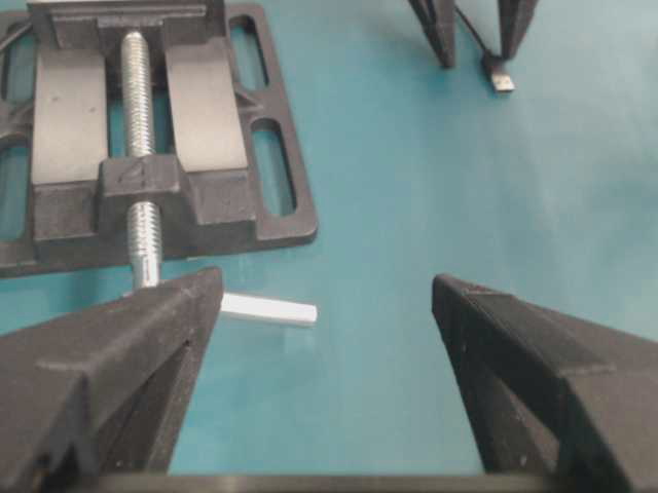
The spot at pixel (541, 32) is 0.0 centimetres above the table.
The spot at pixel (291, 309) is 2.8 centimetres above the table.
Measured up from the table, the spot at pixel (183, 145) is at 2.8 centimetres.
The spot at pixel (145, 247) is 4.8 centimetres above the table.
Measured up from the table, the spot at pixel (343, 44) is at 0.0 centimetres.
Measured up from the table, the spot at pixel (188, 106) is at 2.6 centimetres.
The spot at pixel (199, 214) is 2.7 centimetres above the table.
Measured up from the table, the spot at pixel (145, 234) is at 4.8 centimetres.
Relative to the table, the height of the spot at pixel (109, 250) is 1.6 centimetres.
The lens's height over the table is 28.4 centimetres.
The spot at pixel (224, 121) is 2.6 centimetres above the table.
